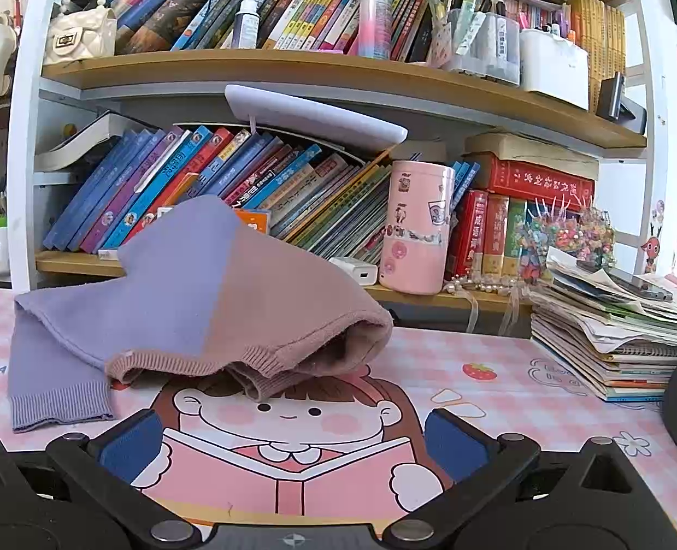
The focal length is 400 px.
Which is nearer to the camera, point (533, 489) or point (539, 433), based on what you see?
point (533, 489)

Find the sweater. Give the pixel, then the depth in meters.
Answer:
(196, 301), 0.321 meters

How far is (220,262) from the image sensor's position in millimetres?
359

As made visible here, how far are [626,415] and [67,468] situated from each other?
43.8cm

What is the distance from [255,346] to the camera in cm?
26.8

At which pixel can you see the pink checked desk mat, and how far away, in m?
[496, 389], 0.357 m

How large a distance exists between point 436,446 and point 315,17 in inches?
22.71

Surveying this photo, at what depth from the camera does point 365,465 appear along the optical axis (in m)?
0.229

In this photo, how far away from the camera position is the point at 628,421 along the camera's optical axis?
0.989 feet

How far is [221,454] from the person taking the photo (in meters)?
0.221

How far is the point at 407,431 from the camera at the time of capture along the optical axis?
27.2cm

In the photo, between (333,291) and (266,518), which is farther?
(333,291)

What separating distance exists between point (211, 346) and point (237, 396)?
1.71 inches

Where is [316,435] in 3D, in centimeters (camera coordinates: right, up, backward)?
(-1.3, -10.6, -25.6)

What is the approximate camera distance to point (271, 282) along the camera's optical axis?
0.337m

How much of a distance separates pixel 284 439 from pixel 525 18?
60.1cm

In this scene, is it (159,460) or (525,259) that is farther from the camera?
(525,259)

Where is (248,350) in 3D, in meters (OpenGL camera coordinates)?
(-0.061, -0.051, -0.267)

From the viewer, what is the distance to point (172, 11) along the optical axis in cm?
47.2
